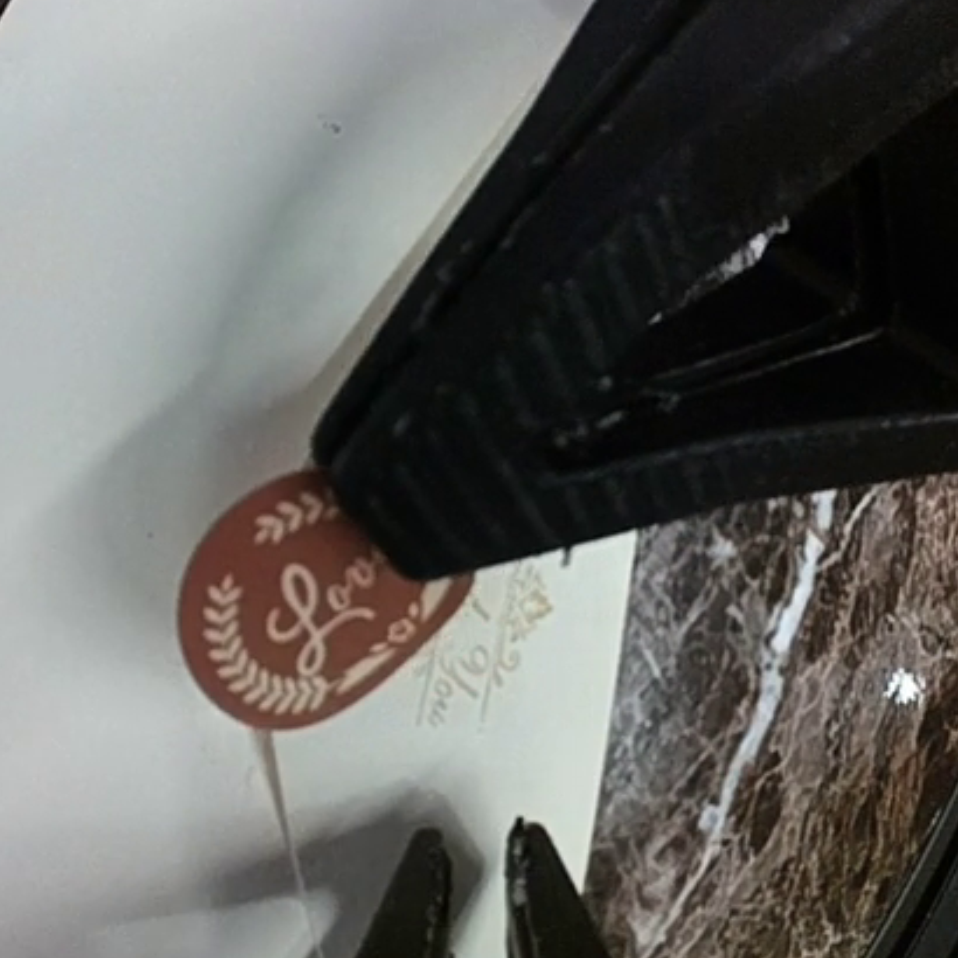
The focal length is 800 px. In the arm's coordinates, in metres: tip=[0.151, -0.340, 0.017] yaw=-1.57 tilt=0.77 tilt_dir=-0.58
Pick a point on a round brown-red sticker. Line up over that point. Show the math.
Round brown-red sticker: pixel (293, 622)
Where the gripper would land: (455, 844)
Error right in the image ≈ -0.028 m
Error up in the image ≈ 0.032 m
Image right, in the arm's axes = (cos(yaw), sin(yaw)) = (cos(-1.57), sin(-1.57)) = (0.001, -1.000)
Image up, in the arm's axes = (-sin(yaw), cos(yaw)) = (1.000, 0.001)
Move = error right × image right + error up × image up = -0.028 × (0.001, -1.000) + 0.032 × (1.000, 0.001) = (0.032, 0.028) m
Target = tip + move = (0.151, -0.340) + (0.032, 0.028) = (0.183, -0.312) m
Length of the move = √(0.032² + 0.028²) = 0.043 m
Lined up to begin with (within 0.02 m)? 0.043 ≥ 0.02, so no
